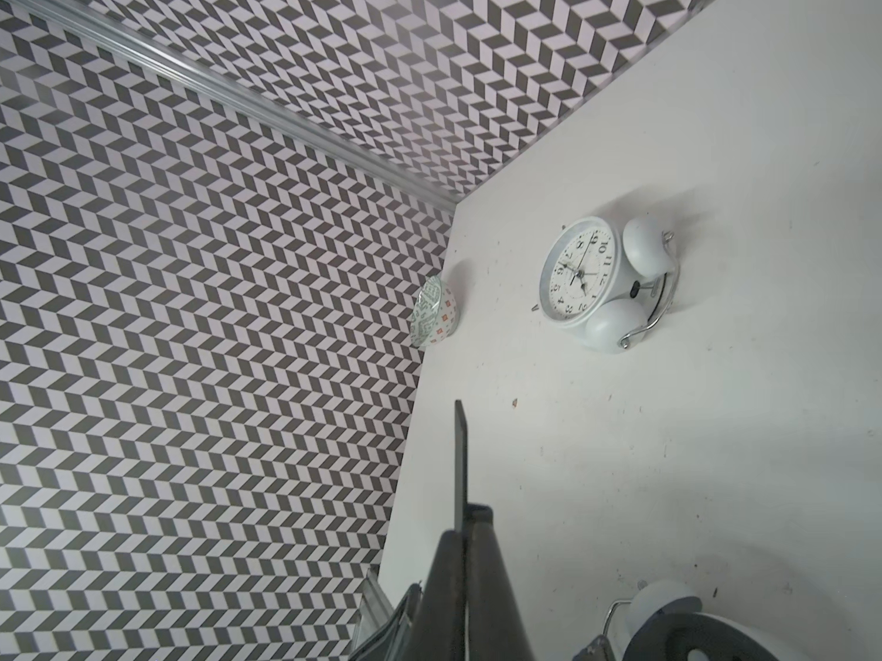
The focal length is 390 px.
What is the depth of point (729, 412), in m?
0.255
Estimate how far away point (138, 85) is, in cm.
61.2
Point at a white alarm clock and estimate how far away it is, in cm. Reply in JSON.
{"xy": [607, 281], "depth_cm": 31.6}
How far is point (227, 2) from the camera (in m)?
0.521
